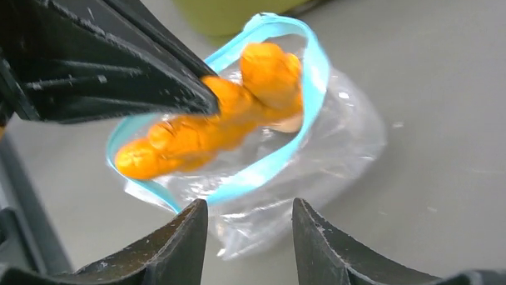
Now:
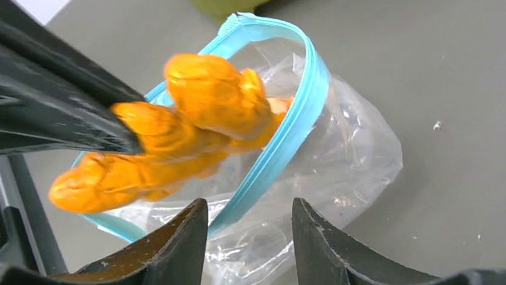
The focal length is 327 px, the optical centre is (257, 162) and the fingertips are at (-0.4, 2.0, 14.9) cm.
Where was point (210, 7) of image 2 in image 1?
[205, 29]
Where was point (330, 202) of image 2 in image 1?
[325, 174]
